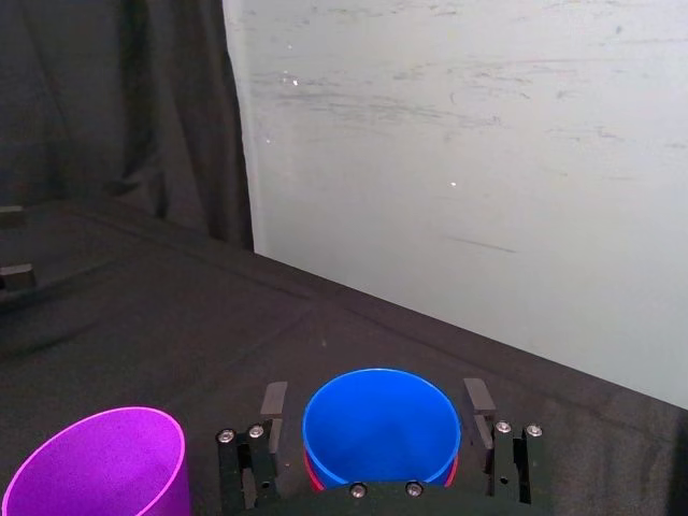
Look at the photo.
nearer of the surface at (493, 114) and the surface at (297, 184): The surface at (493, 114)
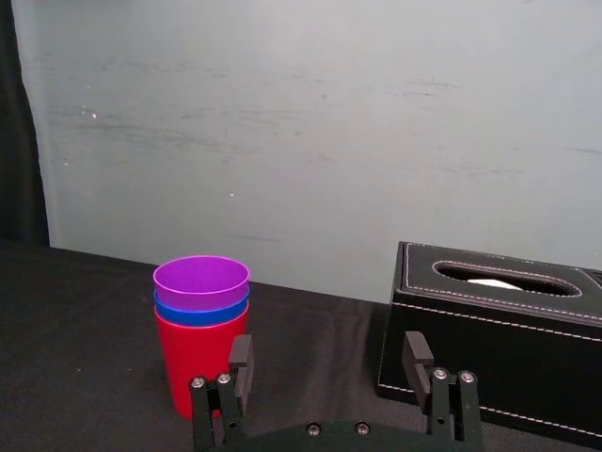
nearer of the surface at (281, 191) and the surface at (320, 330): The surface at (320, 330)
